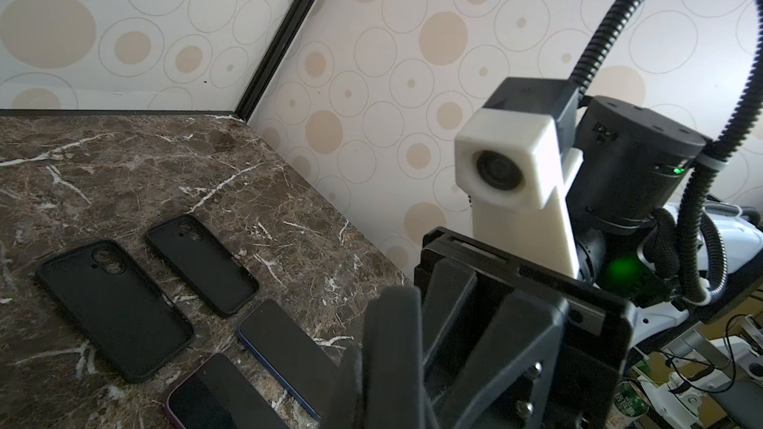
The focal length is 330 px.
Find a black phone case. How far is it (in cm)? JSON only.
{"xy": [126, 315], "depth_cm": 33.4}
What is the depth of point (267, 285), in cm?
47.8
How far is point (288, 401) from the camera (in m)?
0.373
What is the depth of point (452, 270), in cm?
15.8
